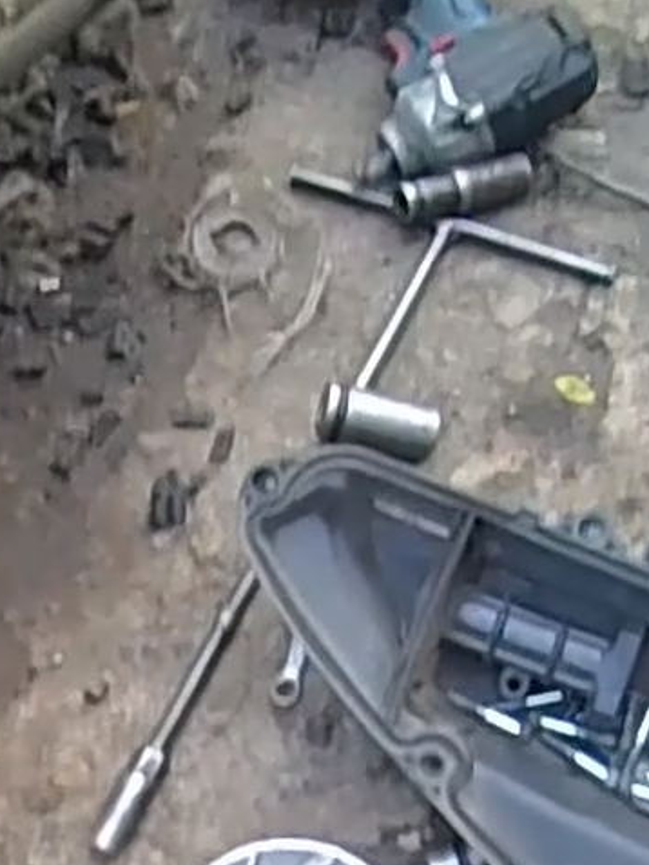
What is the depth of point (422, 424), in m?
0.677
